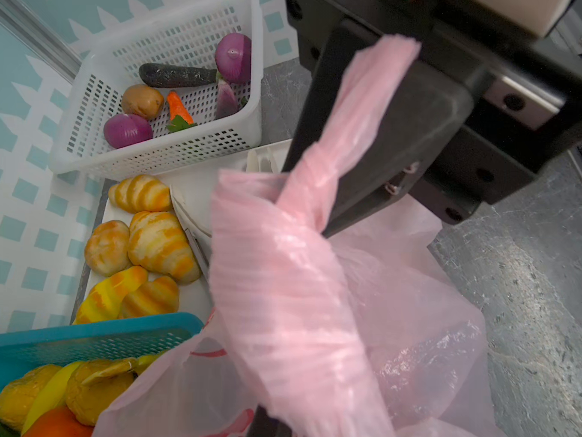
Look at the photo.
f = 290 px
What is the distance between the camera and the surface at 412,17? [cm]
Answer:
The depth of the surface at 412,17 is 8.3 centimetres.
What is the distance between the camera and the surface at 40,319? [cm]
Answer:
The depth of the surface at 40,319 is 45.7 centimetres.
What is the distance between the camera and the surface at 162,79? [cm]
Answer:
The depth of the surface at 162,79 is 52.8 centimetres.
What is the distance between the camera and the surface at 76,271? [cm]
Answer:
The depth of the surface at 76,271 is 52.0 centimetres.
What is the distance between the camera and the surface at 9,282? [cm]
Answer:
The depth of the surface at 9,282 is 42.7 centimetres.
